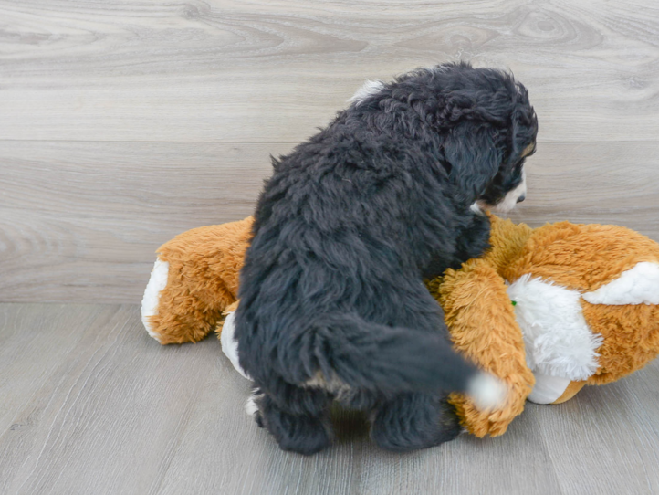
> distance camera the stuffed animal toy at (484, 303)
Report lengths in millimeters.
631mm
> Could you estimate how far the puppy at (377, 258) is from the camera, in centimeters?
56.7cm
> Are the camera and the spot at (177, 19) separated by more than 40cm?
yes
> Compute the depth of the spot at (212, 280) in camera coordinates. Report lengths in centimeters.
75.7cm
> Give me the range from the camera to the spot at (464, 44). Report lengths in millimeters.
768mm
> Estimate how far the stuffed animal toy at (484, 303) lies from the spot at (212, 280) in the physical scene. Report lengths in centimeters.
27.9cm
